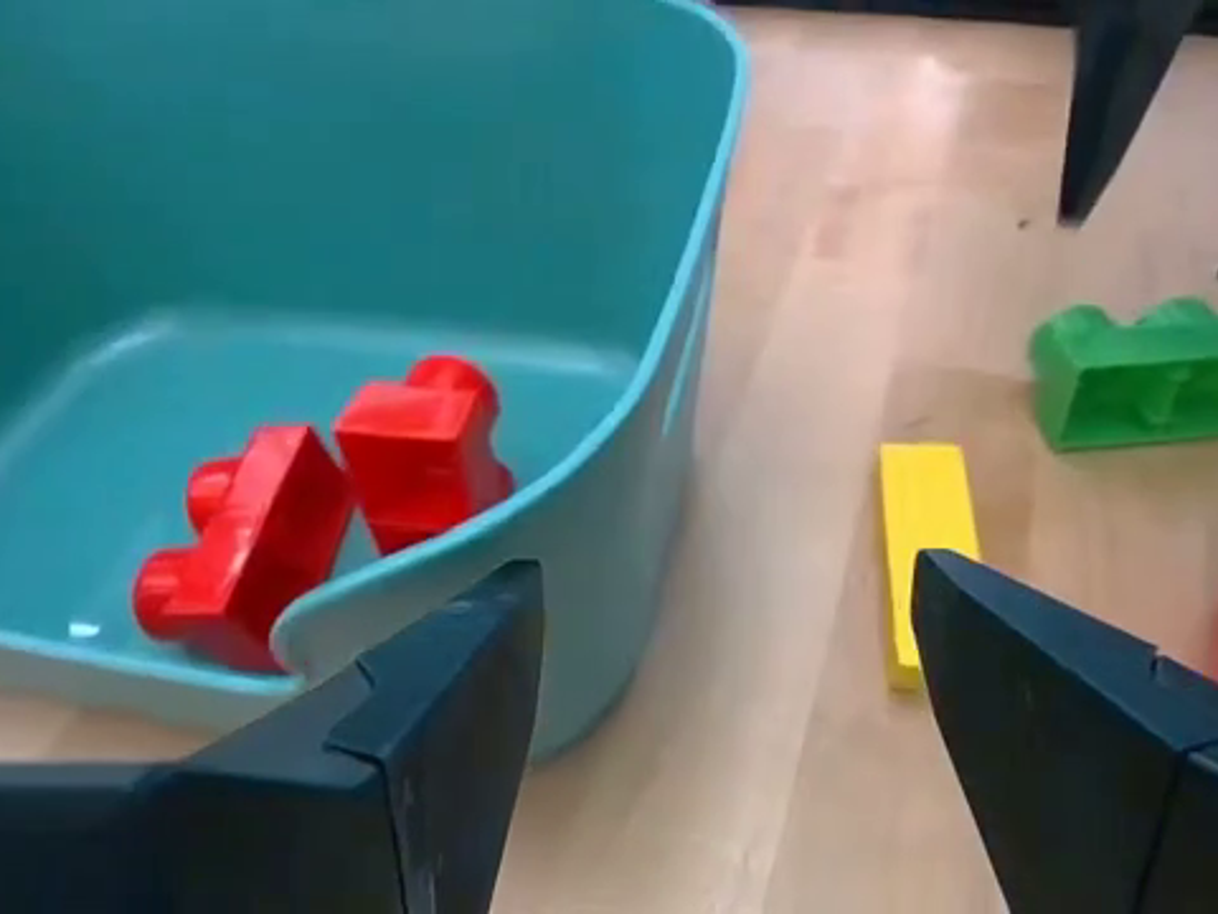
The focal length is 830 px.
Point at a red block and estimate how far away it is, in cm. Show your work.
Position in the image: (270, 498)
Opposite edges: (195, 647), (309, 429)
Size in the image = sqrt((309 - 195)**2 + (647 - 429)**2) = 246 px
Physical size ~ 6.2 cm
Distance = focal length * physical size / size in the image = 830 * 6.2 / 246 = 20.9 cm
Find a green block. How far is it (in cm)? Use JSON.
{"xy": [1173, 379], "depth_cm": 23.6}
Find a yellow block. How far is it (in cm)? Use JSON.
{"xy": [924, 468], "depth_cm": 23.6}
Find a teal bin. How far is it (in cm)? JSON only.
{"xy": [191, 206], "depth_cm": 28.4}
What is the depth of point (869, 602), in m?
0.225
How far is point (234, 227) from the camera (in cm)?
28.7
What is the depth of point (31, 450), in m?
0.286
